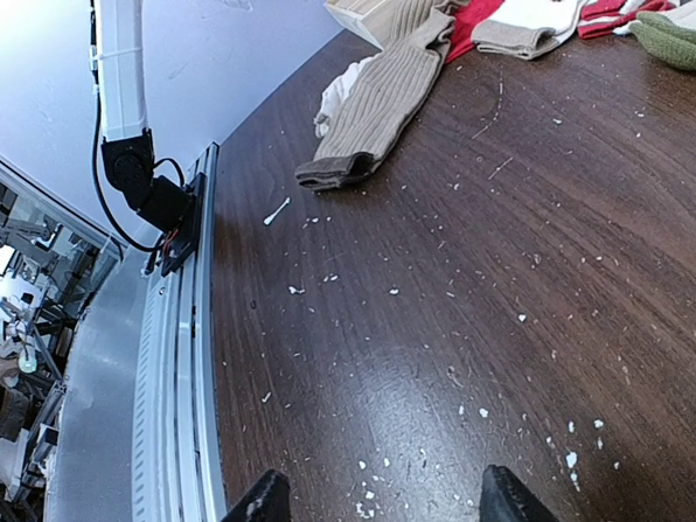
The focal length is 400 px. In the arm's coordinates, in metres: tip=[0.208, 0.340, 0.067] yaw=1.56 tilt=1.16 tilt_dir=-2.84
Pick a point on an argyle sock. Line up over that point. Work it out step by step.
Argyle sock: at (526, 29)
Going straight down, the gripper lands at: (473, 500)
Offset right in the picture ≈ 0.104 m
Offset up in the picture ≈ 0.271 m
Picture right, in the arm's axes = (cos(yaw), sin(yaw)) = (cos(1.56), sin(1.56)) = (0.011, 1.000)
Picture up, in the arm's axes = (-sin(yaw), cos(yaw)) = (-1.000, 0.011)
Move = offset right × picture right + offset up × picture up = 0.104 × (0.011, 1.000) + 0.271 × (-1.000, 0.011) = (-0.270, 0.107) m
Target = tip + move = (0.208, 0.340) + (-0.270, 0.107) = (-0.062, 0.447) m
Length of the move = √((-0.270)² + 0.107²) = 0.290 m
Lined up before moving (within 0.02 m)? 0.290 ≥ 0.02, so no
